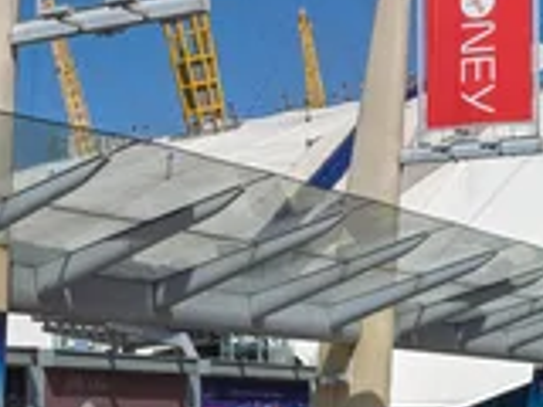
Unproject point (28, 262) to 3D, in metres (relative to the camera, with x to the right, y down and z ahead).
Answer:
(-2.80, 0.69, 26.85)

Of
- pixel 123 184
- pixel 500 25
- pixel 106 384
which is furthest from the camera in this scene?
pixel 106 384

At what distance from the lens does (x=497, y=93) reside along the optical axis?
34411 millimetres

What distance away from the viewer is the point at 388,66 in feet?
116

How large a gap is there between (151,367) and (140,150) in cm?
1726

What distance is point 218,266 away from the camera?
28.6 metres

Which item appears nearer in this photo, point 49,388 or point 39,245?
point 39,245

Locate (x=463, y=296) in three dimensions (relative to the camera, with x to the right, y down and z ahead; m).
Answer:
(3.03, 1.48, 36.05)

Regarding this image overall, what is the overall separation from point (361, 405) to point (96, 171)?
463 inches

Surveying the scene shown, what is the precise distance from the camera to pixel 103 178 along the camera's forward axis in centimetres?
2495

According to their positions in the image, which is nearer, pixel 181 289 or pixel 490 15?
pixel 181 289

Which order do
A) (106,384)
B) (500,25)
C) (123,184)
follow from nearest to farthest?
1. (123,184)
2. (500,25)
3. (106,384)

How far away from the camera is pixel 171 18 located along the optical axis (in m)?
25.1

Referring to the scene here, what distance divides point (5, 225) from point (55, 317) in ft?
13.4

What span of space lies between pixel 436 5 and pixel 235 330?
6540 mm

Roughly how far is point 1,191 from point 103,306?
424 cm

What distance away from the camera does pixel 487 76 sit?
34391mm

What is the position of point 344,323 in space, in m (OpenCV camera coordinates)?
(1.07, 1.77, 33.65)

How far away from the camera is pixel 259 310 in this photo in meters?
31.0

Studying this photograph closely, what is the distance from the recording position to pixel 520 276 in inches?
1423

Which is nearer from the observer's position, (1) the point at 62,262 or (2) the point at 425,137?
(1) the point at 62,262

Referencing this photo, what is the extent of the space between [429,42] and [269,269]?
6.43 m

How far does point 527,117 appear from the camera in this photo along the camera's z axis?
34.3 metres
